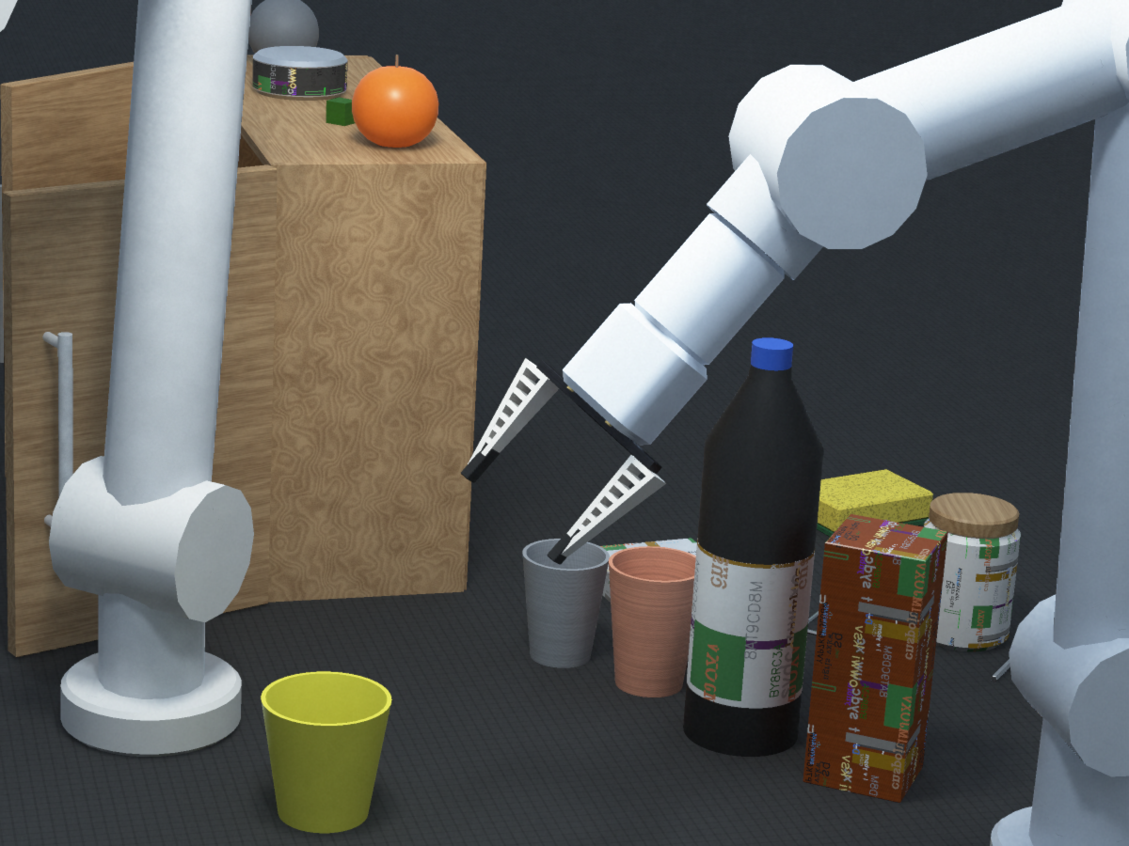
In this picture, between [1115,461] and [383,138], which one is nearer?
[1115,461]

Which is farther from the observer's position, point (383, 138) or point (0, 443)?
point (0, 443)

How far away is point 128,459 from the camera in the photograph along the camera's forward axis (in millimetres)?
1872

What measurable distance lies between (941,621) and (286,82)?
2.448 ft

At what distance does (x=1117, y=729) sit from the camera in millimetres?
1699

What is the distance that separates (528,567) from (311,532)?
0.213 metres

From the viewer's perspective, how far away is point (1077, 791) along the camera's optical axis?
1.734 metres

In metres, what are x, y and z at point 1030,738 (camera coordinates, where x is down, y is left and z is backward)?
(0.244, -0.361, -2.023)

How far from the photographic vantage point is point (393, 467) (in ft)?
7.191

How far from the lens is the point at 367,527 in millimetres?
2203

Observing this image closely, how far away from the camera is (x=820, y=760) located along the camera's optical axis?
191.6cm

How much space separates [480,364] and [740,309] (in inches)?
51.96

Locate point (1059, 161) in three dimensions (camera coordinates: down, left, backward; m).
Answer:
(-0.410, -0.774, -4.086)

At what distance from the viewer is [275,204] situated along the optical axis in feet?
6.831

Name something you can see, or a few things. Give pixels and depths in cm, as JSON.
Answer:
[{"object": "bottle", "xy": [754, 565], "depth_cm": 191.5}]

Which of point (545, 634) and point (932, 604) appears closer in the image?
point (932, 604)

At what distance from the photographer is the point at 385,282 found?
7.014 ft

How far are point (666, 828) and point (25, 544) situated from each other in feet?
1.837
